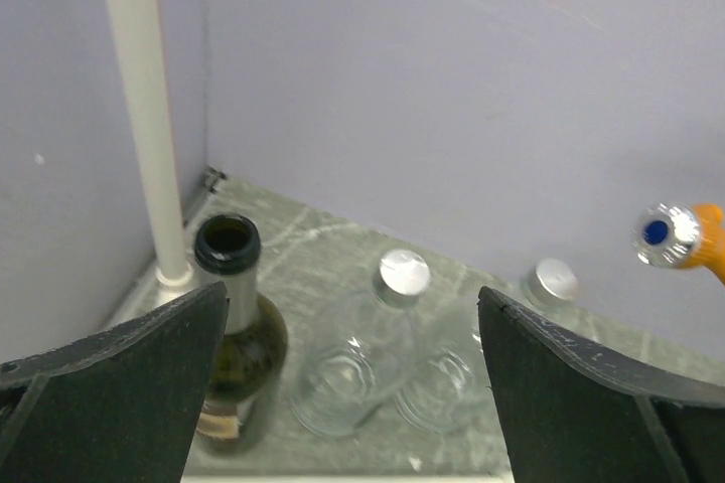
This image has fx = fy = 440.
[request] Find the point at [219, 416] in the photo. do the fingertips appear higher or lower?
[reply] Higher.
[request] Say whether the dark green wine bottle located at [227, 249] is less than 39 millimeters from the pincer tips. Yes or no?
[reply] No.
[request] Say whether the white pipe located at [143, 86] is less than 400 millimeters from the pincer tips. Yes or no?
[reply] Yes.
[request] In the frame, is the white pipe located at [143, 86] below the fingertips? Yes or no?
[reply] No.
